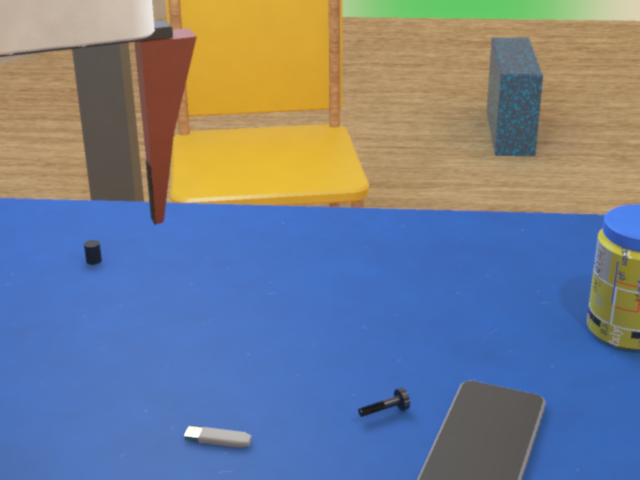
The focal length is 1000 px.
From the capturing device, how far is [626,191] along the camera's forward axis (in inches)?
128.95

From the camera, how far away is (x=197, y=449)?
0.809m

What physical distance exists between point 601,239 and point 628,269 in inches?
1.57

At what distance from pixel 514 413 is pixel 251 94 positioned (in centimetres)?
175.2

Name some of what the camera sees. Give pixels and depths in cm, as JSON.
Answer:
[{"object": "plug", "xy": [218, 437], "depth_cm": 81.1}, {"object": "cap", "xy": [92, 252], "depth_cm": 108.2}]

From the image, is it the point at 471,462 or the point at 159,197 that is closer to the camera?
the point at 159,197

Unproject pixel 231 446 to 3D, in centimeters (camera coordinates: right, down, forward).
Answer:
(-7.2, 16.7, 80.9)

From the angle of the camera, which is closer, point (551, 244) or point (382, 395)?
point (382, 395)

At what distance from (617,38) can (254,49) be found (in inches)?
116.87

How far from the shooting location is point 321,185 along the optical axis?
2.214 m

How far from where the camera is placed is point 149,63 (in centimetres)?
51.0

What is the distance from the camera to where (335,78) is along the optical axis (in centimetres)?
247.2

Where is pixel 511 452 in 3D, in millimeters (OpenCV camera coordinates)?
(151, 168, 789)

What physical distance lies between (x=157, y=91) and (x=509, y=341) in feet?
1.745

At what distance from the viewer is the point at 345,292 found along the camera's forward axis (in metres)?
1.031

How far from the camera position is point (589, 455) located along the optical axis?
31.42 inches

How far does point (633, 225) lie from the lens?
89.9 cm

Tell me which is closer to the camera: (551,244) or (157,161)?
(157,161)
